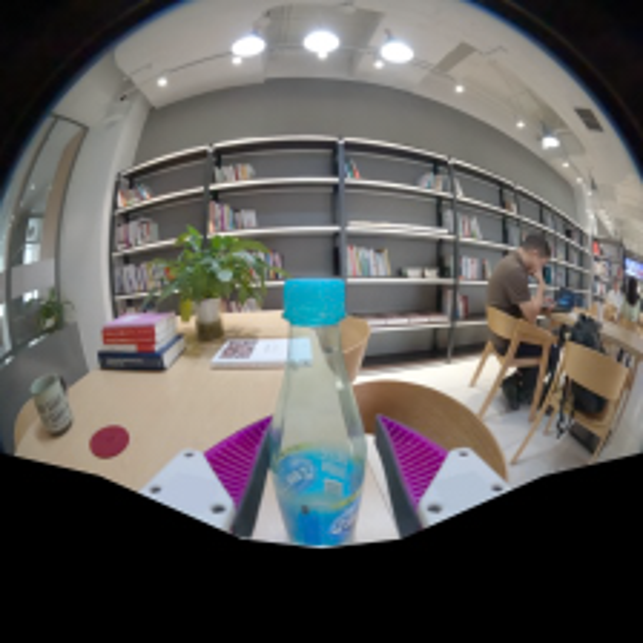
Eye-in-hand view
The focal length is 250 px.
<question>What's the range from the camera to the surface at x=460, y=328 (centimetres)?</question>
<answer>Approx. 262.7 cm</answer>
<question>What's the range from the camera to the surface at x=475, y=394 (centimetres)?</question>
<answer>Approx. 166.1 cm</answer>
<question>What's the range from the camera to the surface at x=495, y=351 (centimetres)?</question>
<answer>Approx. 142.7 cm</answer>
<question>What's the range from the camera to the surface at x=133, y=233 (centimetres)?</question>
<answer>Approx. 169.9 cm</answer>
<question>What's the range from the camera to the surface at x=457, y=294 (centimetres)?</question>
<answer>Approx. 212.0 cm</answer>
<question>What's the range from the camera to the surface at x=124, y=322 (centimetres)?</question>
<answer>Approx. 51.9 cm</answer>
